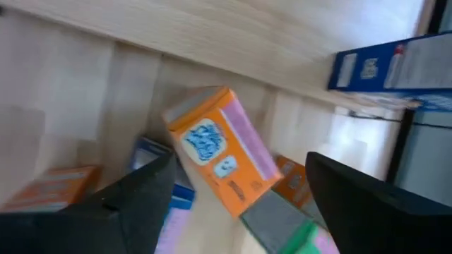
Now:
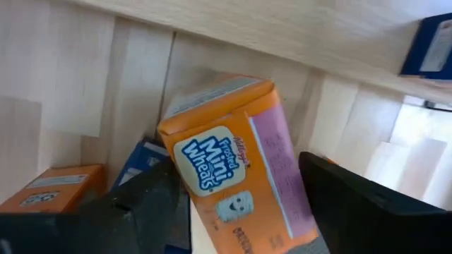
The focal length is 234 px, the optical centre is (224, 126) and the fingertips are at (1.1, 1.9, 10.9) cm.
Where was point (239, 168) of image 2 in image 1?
[222, 142]
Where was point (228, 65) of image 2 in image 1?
[204, 82]
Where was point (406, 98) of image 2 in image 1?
[336, 109]
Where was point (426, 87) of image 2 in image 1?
[343, 98]
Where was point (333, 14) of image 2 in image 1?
[280, 48]
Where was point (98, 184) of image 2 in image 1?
[94, 183]
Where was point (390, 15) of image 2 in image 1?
[316, 50]
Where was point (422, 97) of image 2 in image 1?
[345, 107]
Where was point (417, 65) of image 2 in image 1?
[335, 83]
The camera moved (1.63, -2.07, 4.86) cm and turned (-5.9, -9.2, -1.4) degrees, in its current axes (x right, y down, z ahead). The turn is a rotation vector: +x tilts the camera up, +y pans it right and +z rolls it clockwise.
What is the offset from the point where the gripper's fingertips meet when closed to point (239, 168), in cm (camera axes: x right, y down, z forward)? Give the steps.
Same point in image 1: (222, 142)
Lens distortion: small
With the camera's turn undone = (222, 142) rotated by (5.9, 9.2, 1.4) degrees = (260, 118)
Shift in y = 118 - 168 = -50 px
Pixels from centre = 118 - 126 = -8 px
Depth = (focal length · move down - pixels from centre · move ahead) / shift = (234 · (-2.07) - (-8) · 4.86) / (-50) = (-484.38 - (-38.88)) / (-50) = -445.5 / (-50) = 8.9 cm
Right of the camera = (x - centre x) · depth / focal length = (239 - 224) · 8.9 / 234 = 0.6 cm
Down from the camera = (y - centre y) · depth / focal length = (168 - 126) · 8.9 / 234 = 1.6 cm
From the fingertips = (right, down, depth) - fingertips = (0.6, 1.6, 8.9) - (1.1, 1.9, 10.9) = (-0.5, -0.3, -2.0) cm
Would the fingertips close on that exact spot? yes
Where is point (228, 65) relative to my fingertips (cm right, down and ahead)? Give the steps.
Same point in image 1: (204, 82)
Lens distortion: small
With the camera's turn undone = (204, 82) rotated by (5.9, 9.2, 1.4) degrees = (243, 56)
Shift in x = 243 - 228 = 15 px
Pixels from centre = 243 - 224 = 19 px
Depth = (focal length · move right - pixels from centre · move ahead) / shift = (234 · 1.63 - 19 · 4.86) / 15 = (381.42 - 92.34) / 15 = 289.08 / 15 = 19.3 cm
Right of the camera = (x - centre x) · depth / focal length = (228 - 224) · 19.3 / 234 = 0.3 cm
Down from the camera = (y - centre y) · depth / focal length = (65 - 126) · 19.3 / 234 = -5.0 cm
From the fingertips = (right, down, depth) - fingertips = (0.3, -5.0, 19.3) - (1.1, 1.9, 10.9) = (-0.8, -6.9, 8.4) cm
Would the fingertips close on that exact spot? no
